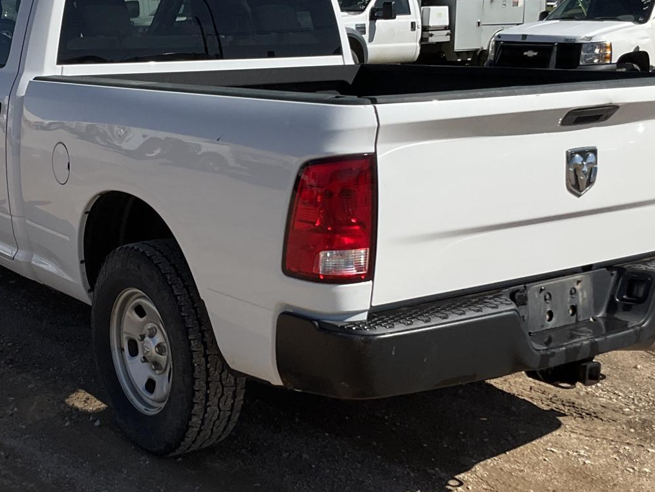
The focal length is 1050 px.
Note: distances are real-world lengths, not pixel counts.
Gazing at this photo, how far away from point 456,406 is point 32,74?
2.43m

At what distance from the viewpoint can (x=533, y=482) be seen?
4.10 metres

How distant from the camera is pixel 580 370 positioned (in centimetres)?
407

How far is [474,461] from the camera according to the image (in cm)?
426

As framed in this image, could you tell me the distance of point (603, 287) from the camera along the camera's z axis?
3888 mm

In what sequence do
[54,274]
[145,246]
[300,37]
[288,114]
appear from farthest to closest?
1. [300,37]
2. [54,274]
3. [145,246]
4. [288,114]

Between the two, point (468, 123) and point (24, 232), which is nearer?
point (468, 123)

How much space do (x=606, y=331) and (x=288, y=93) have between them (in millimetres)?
1411

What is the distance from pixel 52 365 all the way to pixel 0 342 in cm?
47

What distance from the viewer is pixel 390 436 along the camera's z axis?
4.46m

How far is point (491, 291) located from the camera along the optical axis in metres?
3.58

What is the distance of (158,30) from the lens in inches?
200

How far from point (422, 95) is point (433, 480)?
1.56 metres

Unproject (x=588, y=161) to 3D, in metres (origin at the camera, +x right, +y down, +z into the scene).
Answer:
(0.90, -0.29, 3.74)

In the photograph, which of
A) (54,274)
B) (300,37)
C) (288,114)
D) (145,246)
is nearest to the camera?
(288,114)

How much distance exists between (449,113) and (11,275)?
13.5 ft

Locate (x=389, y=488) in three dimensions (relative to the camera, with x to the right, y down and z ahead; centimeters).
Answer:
(23, 91, 401)

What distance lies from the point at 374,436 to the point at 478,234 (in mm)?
1306

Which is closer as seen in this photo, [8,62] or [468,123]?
[468,123]

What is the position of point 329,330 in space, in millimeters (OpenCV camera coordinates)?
(4, 258, 3245)

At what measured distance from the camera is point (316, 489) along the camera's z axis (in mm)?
3991

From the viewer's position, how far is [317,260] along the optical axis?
3.24 meters
